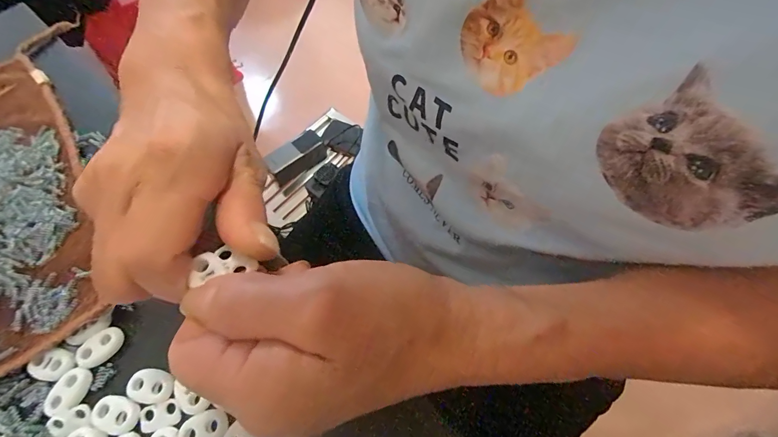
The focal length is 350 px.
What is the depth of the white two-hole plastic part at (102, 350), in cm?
18.4
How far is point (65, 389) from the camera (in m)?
0.173
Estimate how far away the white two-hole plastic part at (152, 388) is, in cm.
17.4
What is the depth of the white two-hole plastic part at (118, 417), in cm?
16.8
